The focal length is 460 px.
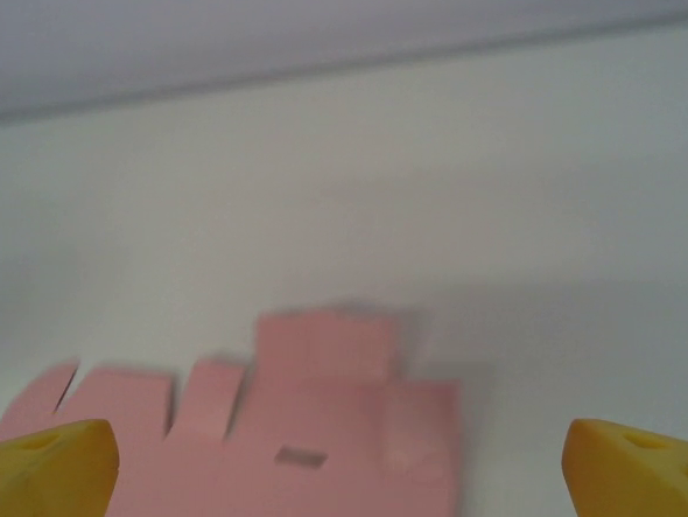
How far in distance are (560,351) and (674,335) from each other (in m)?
0.058

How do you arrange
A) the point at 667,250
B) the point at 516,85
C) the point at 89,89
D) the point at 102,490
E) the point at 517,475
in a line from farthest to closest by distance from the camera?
1. the point at 89,89
2. the point at 516,85
3. the point at 667,250
4. the point at 517,475
5. the point at 102,490

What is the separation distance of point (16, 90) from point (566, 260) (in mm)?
721

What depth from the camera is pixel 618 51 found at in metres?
0.380

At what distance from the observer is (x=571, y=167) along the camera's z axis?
0.322 m

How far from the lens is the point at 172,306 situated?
1.116 ft

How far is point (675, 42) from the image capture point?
0.370 meters

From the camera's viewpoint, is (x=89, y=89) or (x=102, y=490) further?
(x=89, y=89)

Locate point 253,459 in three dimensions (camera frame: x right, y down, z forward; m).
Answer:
(-0.052, 0.116, 0.260)

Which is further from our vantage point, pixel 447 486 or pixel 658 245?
pixel 658 245

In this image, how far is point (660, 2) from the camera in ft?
1.363

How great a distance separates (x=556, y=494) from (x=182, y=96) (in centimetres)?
51.5

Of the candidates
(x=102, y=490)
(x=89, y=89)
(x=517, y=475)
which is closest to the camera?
(x=102, y=490)

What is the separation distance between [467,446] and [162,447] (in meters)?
0.182

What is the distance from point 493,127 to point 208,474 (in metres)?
0.321

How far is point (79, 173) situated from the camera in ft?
1.569

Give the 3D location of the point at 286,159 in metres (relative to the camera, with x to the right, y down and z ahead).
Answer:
(-0.051, -0.088, 0.406)

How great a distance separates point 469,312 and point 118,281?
27.7 centimetres

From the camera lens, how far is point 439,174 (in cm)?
35.1

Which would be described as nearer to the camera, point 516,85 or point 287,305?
point 287,305

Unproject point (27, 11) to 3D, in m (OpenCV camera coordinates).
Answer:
(-0.366, -0.286, 0.522)

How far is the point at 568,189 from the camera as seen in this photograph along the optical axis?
0.313 meters

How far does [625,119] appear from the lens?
336mm
